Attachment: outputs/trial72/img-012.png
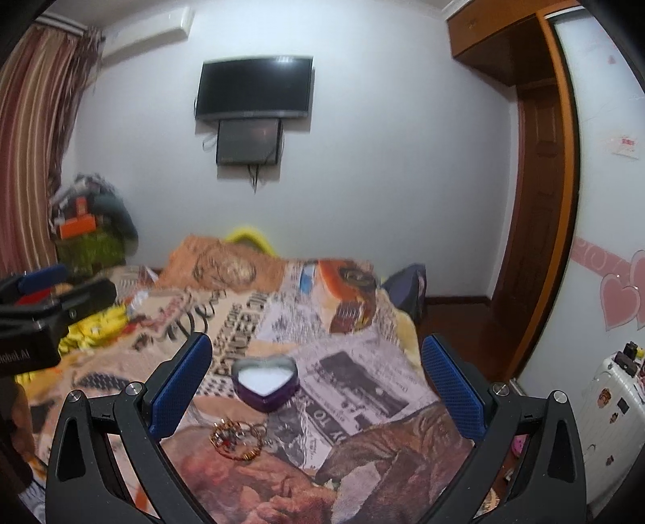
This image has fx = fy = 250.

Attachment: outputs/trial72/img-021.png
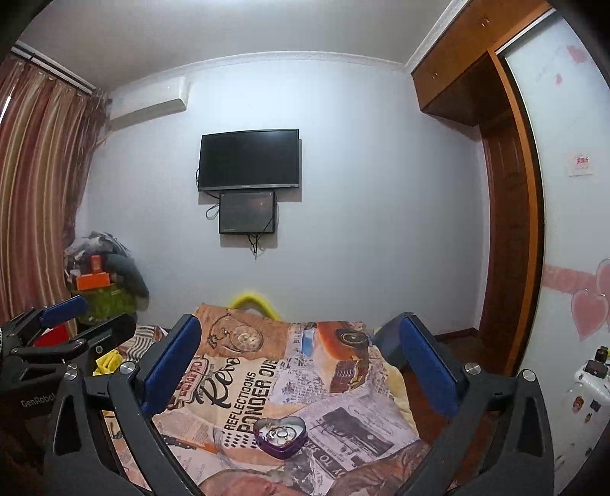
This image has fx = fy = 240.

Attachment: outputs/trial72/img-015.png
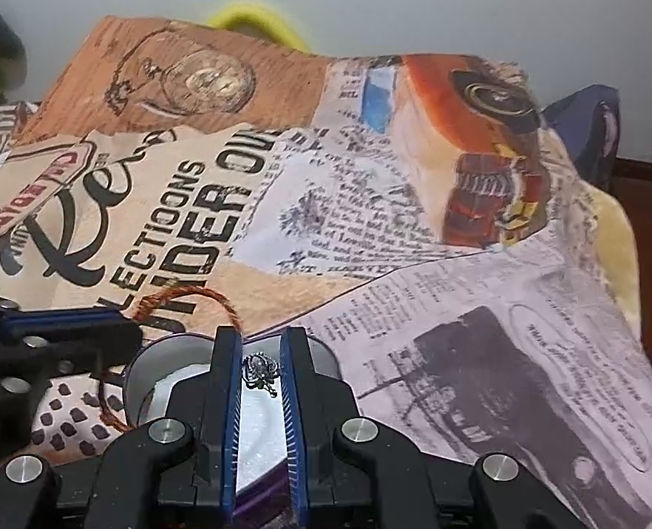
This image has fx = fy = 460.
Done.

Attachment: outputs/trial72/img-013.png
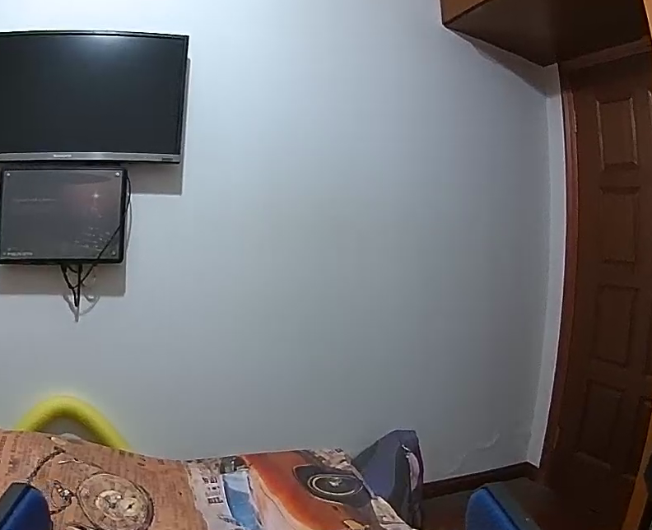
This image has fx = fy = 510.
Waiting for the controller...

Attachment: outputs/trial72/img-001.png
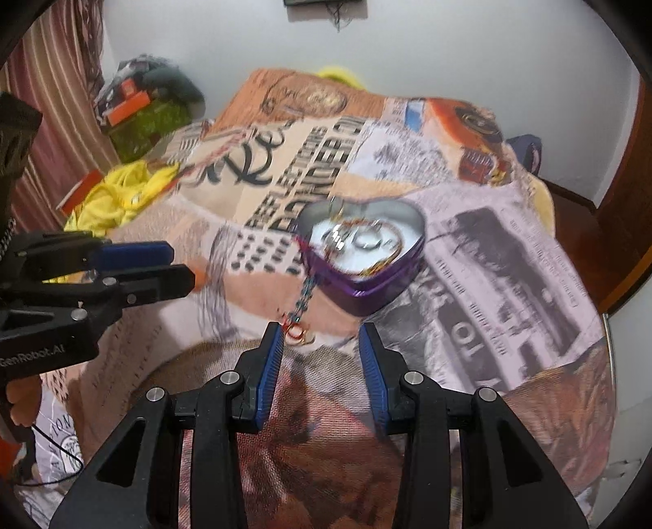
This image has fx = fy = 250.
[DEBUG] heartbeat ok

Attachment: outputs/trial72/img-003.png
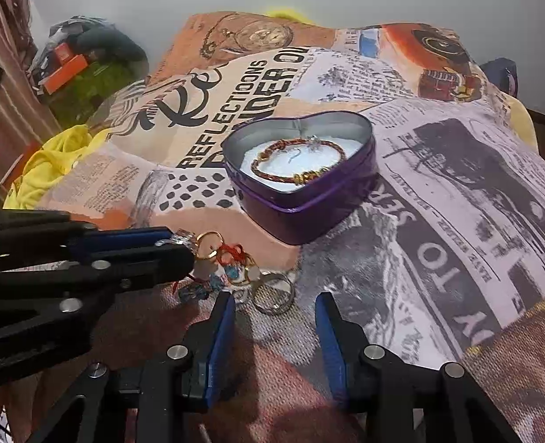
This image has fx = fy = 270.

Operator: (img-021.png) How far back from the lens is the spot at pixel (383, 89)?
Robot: 1555 millimetres
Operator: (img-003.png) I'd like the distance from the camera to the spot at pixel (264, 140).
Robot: 196 millimetres
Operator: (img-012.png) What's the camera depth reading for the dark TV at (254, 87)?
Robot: 1208 millimetres
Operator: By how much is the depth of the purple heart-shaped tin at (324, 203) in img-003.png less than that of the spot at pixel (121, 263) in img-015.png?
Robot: 165 millimetres
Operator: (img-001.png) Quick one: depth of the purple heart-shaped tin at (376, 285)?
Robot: 149 millimetres
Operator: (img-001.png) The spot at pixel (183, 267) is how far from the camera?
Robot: 119 millimetres
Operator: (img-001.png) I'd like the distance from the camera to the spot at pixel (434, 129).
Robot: 480 millimetres
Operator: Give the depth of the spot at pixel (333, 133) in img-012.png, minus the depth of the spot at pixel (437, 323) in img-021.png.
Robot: -334 millimetres
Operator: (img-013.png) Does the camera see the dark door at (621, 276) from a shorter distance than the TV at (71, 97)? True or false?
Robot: false
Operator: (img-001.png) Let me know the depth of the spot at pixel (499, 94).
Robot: 843 millimetres
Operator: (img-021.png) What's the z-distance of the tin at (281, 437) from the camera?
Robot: 338 millimetres
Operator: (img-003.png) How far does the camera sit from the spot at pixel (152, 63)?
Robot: 1426 millimetres
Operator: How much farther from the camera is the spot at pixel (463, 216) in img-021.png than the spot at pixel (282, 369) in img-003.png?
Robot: 1551 millimetres
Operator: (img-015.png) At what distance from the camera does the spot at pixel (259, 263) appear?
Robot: 303 millimetres
